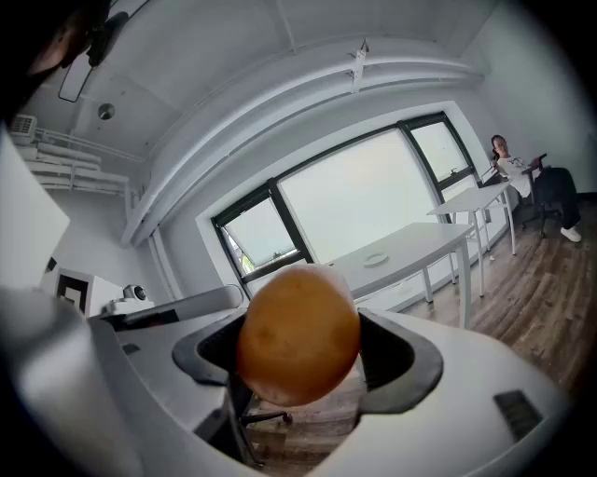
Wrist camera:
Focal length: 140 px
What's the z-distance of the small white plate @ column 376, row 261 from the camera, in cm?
The depth is 71 centimetres.
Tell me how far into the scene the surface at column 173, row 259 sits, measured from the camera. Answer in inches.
Approximately 59 inches.
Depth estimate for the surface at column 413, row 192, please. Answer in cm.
About 129 centimetres.
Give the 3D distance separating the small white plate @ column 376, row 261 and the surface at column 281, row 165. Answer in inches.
Roughly 46 inches.
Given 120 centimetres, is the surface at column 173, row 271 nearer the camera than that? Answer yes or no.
no
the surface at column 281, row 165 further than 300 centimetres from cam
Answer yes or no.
no
